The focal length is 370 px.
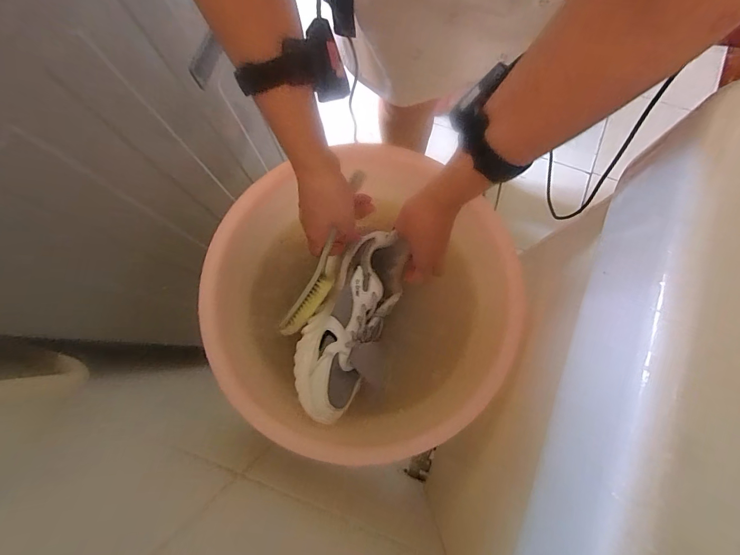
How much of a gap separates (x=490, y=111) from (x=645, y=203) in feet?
0.450

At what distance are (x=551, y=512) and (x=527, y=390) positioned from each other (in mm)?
167

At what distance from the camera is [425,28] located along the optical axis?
50.6 centimetres

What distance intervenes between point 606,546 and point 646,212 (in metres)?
0.198

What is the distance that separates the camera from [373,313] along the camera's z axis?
0.470m

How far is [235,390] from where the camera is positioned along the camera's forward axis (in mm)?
416

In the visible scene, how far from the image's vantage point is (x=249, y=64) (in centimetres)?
31.3

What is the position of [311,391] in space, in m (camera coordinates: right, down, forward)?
(-0.069, 0.134, 0.432)

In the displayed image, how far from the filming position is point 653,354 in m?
0.203

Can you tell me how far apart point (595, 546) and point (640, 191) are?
8.77 inches

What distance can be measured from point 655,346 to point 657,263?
0.052 m

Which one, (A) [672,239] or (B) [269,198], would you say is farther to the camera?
(B) [269,198]

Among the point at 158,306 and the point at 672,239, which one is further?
the point at 158,306

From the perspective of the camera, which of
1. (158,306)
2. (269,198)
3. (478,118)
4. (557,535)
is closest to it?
(557,535)

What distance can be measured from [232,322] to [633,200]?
0.418 m

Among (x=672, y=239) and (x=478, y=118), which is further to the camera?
(x=478, y=118)

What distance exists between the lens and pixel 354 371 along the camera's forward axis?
466 millimetres

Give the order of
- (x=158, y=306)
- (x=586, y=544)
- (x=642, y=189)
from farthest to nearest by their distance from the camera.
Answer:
(x=158, y=306) → (x=642, y=189) → (x=586, y=544)

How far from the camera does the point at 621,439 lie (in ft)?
0.660

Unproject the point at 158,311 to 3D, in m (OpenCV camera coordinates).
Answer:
(-0.349, 0.056, 0.607)

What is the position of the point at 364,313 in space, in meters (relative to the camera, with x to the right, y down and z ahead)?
(-0.006, 0.046, 0.463)

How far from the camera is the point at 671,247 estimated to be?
0.706 feet

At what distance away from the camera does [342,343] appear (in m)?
0.446
